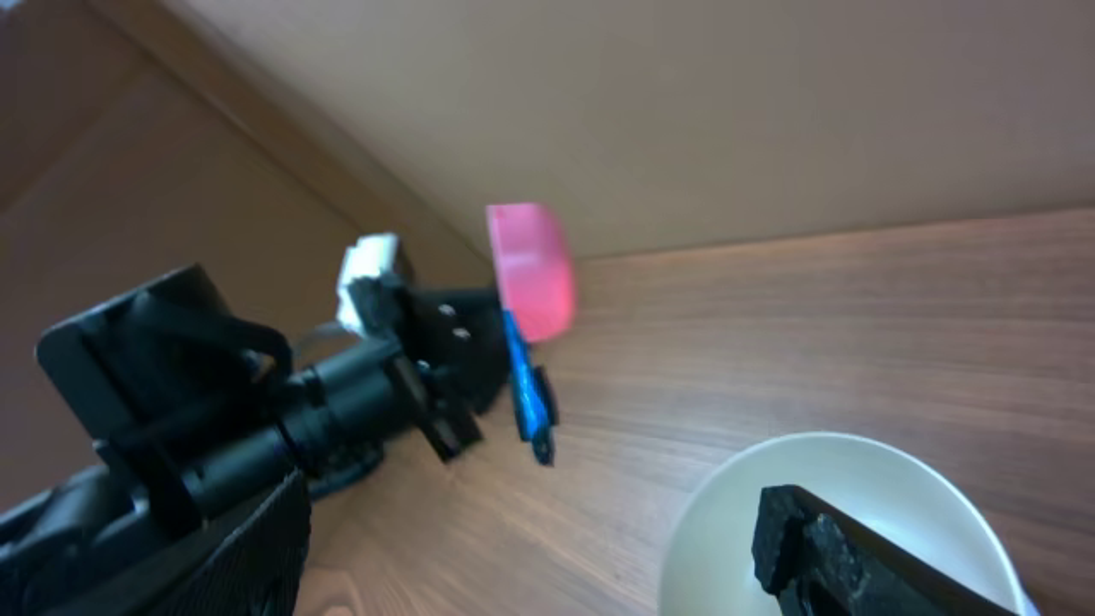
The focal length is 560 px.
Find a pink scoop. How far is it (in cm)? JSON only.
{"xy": [534, 267], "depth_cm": 25.2}
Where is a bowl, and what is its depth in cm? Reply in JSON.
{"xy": [861, 473], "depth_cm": 30.0}
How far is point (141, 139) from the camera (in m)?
0.759
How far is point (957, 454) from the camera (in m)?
0.346
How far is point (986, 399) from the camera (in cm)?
35.3
